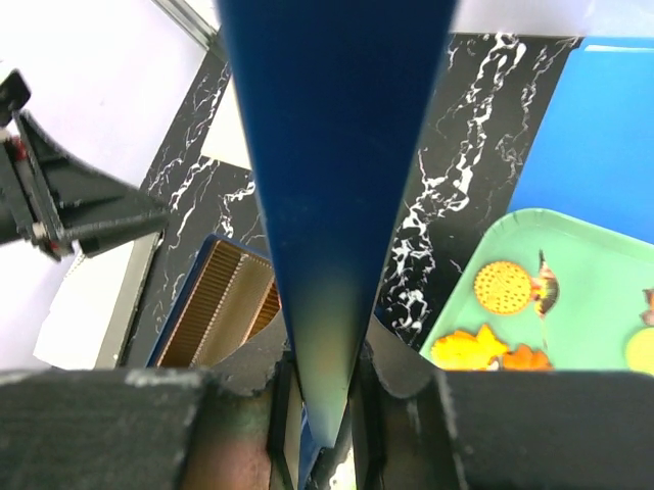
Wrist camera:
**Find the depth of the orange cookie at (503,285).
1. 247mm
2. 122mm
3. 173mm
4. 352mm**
4

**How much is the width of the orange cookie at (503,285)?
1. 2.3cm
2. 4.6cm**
2

